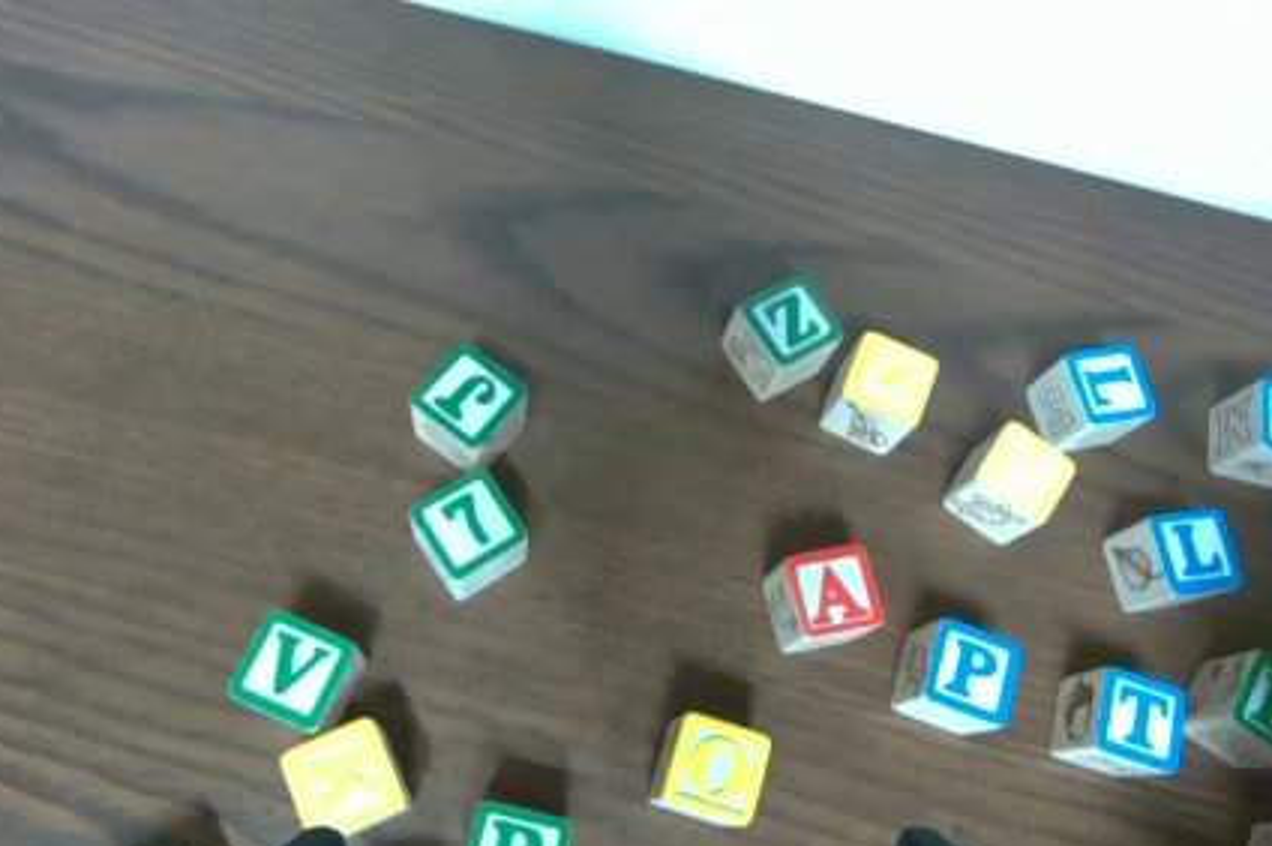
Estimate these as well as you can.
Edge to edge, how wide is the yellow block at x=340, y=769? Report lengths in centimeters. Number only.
3.2
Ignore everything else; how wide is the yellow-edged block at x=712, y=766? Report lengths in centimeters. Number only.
3.2
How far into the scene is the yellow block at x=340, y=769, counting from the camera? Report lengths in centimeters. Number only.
29.6
